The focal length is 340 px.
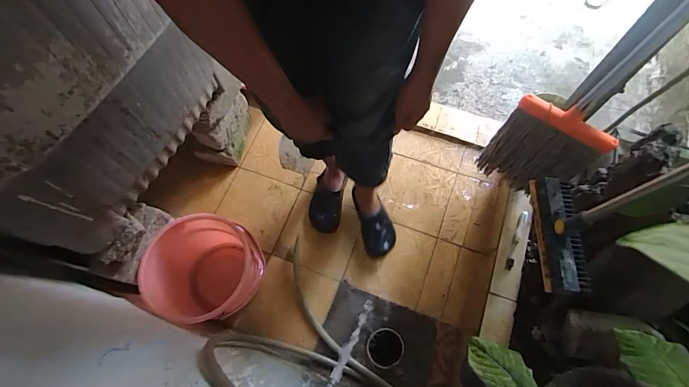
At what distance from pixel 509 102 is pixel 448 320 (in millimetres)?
898

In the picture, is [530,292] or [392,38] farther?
[530,292]

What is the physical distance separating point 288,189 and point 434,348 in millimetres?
689

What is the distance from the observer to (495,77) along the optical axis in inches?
56.16

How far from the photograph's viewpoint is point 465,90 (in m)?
1.41

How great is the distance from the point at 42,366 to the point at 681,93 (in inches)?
73.97

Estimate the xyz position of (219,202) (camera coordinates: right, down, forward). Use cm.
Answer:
(-43.3, 3.1, 115.9)

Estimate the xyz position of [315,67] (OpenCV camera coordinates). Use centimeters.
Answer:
(-4.5, -19.8, 52.5)

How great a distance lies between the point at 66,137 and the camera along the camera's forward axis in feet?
1.86

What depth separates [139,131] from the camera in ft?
2.30

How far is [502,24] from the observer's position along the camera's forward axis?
59.85 inches

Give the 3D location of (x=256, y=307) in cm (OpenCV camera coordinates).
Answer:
(-26.8, 35.0, 102.6)

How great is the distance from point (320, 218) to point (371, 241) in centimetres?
20.0

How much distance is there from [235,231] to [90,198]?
0.35m

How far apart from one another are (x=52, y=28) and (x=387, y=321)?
99.6 cm

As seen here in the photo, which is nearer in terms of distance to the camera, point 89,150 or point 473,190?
point 89,150

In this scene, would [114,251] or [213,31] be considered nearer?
[213,31]

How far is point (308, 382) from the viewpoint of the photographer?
83.6 cm

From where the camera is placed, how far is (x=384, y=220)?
42.24 inches

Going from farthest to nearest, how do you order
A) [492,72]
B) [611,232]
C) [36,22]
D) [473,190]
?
1. [492,72]
2. [473,190]
3. [611,232]
4. [36,22]

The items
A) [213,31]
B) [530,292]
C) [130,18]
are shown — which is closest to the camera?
[213,31]

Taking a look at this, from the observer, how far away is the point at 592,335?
0.79 meters

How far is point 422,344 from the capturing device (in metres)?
1.00
